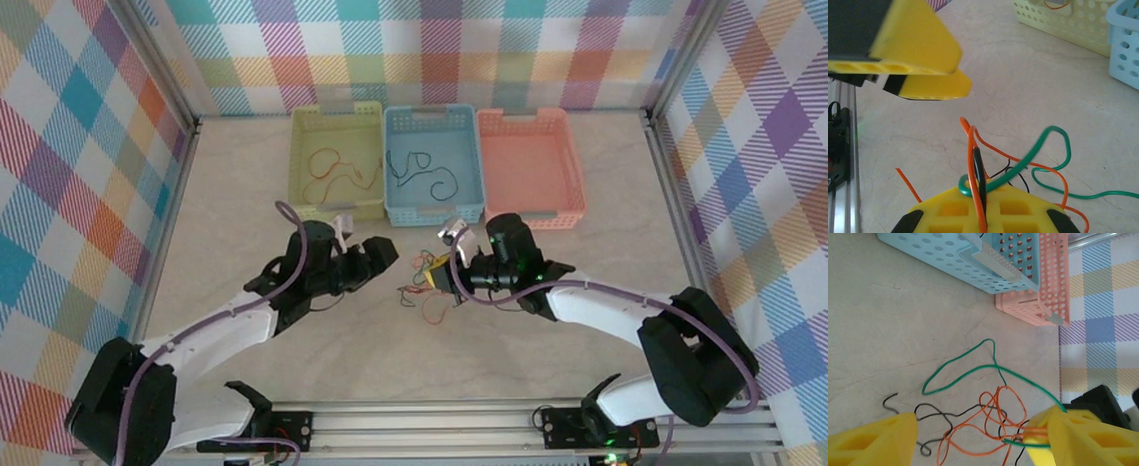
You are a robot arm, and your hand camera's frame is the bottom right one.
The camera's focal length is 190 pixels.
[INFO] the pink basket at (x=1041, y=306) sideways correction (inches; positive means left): -4
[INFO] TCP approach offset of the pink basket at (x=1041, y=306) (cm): 22
